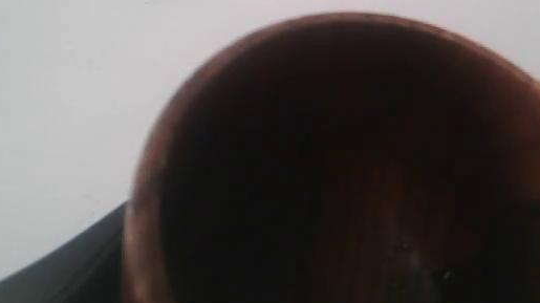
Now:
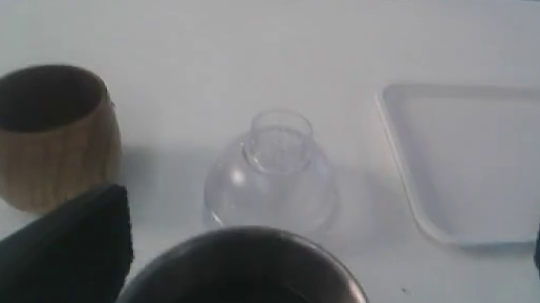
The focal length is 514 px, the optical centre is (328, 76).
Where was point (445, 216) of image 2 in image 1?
out of view
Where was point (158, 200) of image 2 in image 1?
out of view
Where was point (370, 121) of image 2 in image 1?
out of view
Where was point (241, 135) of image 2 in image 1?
out of view
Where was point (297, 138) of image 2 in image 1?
out of view
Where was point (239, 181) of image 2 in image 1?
out of view
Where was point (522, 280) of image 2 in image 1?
out of view
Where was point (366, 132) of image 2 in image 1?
out of view
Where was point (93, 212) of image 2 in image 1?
on the gripper
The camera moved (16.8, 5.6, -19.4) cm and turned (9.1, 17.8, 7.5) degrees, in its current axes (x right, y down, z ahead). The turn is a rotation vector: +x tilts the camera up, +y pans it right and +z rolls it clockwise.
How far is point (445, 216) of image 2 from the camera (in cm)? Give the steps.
Match in image 1: out of view, so can't triangulate
Depth by eye ≈ 37.9 cm
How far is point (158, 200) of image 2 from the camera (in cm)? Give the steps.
Match in image 1: out of view, so can't triangulate
Depth by eye ≈ 34.8 cm
